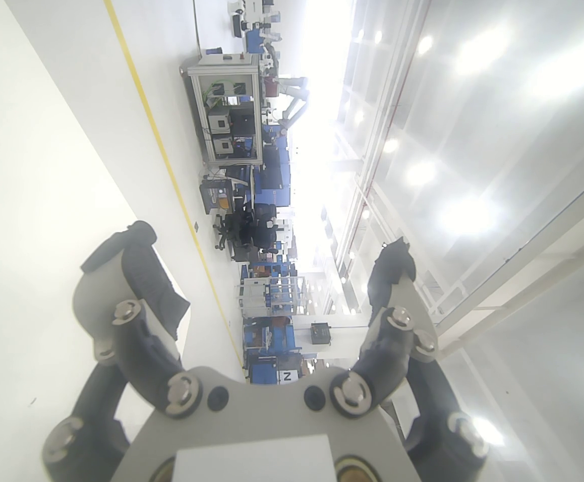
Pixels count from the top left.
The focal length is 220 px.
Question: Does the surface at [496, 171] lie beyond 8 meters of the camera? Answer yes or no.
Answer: No.

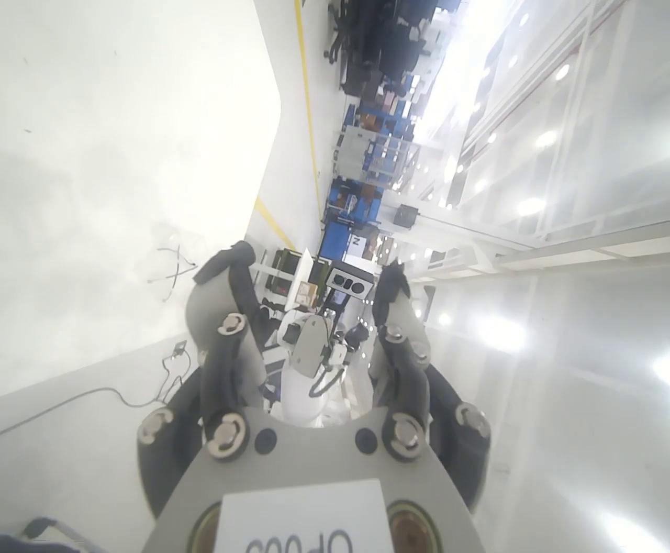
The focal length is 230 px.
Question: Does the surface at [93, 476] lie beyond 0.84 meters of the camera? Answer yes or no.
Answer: Yes.

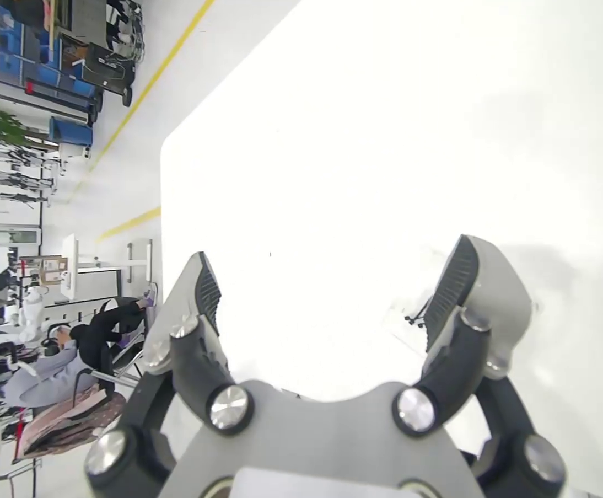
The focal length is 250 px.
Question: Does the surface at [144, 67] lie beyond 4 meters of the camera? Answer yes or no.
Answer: No.

